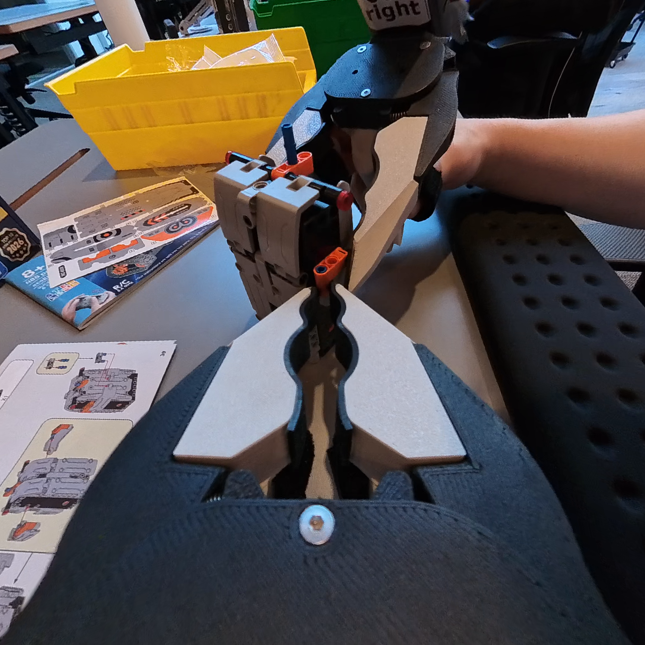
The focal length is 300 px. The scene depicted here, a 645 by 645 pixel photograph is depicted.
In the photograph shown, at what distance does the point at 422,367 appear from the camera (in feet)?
0.285

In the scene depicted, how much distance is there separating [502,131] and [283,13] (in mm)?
472

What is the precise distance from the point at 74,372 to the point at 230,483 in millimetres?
218

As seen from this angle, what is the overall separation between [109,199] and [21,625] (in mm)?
436

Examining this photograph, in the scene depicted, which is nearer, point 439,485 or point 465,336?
point 439,485

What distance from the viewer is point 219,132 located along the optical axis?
370mm

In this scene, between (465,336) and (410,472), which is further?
(465,336)

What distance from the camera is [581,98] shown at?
3.076 feet

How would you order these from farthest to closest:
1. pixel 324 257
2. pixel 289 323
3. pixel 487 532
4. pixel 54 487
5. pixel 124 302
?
pixel 124 302, pixel 54 487, pixel 324 257, pixel 289 323, pixel 487 532

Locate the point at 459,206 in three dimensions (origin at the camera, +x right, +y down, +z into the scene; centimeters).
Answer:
(12.6, -10.7, 27.2)

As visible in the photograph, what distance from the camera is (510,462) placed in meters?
0.063

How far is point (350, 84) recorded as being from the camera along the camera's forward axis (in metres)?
0.175

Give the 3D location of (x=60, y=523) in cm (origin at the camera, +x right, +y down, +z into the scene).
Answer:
(-12.9, 9.9, 15.3)

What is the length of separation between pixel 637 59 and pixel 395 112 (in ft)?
14.858

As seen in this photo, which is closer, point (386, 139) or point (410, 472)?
point (410, 472)

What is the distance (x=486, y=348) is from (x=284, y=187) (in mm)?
165

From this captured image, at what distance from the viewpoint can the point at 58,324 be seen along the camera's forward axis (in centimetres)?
24.5

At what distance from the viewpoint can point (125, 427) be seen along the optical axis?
0.186 m

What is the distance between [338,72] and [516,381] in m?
0.214

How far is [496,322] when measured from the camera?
0.195m

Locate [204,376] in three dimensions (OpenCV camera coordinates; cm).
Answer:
(-3.3, 1.5, 8.6)

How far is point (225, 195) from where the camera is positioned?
14.1 cm

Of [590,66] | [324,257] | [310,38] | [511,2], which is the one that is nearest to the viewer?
[324,257]
